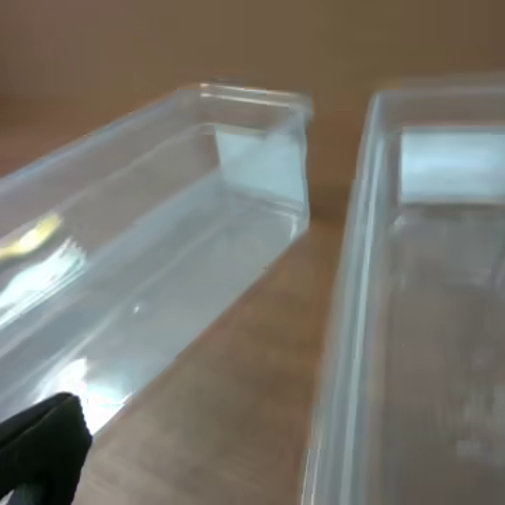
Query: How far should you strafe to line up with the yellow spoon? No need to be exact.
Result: Looks like 24 cm to the left.
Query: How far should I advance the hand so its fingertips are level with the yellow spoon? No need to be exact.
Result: The yellow spoon: 27 cm.
